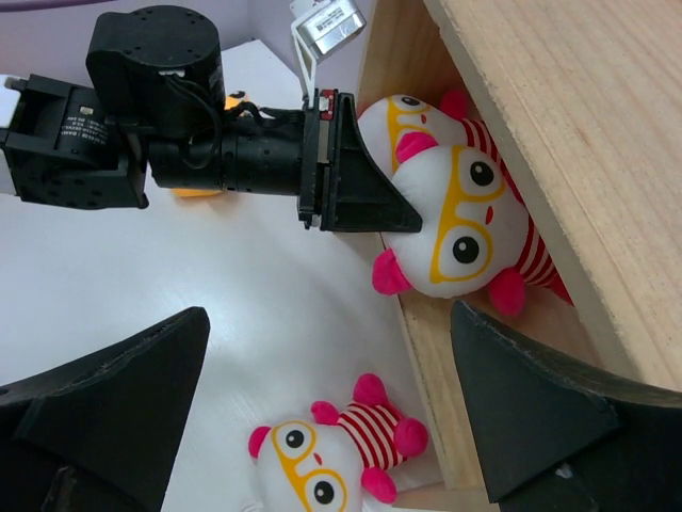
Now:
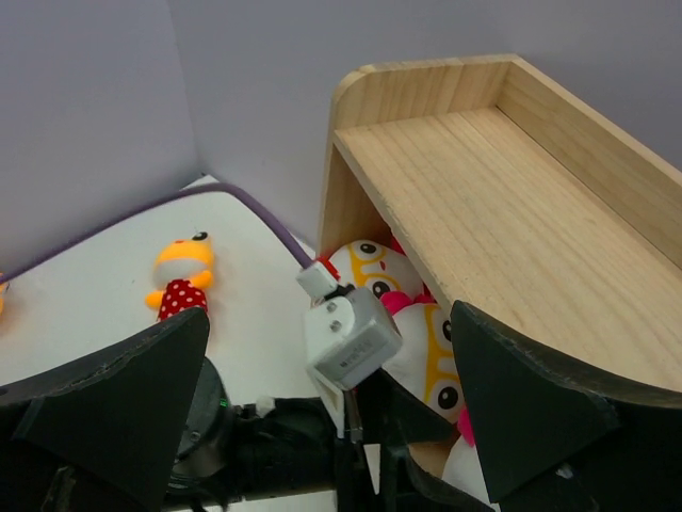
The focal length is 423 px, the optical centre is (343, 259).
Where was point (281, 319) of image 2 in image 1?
hidden
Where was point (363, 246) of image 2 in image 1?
[406, 99]
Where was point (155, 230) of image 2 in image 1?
hidden
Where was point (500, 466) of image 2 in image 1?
on the gripper
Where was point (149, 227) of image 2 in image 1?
hidden
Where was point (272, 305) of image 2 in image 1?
hidden
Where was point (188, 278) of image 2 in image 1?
hidden
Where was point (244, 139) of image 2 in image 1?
out of view
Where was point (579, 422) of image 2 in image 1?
on the gripper
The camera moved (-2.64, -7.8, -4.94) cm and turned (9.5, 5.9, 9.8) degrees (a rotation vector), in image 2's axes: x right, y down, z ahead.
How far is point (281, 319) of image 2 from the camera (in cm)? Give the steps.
Same point in image 1: hidden, so can't triangulate
Depth by eye ≈ 74.6 cm
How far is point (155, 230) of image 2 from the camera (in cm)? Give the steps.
Same point in image 1: hidden, so can't triangulate
Depth by eye ≈ 84.4 cm
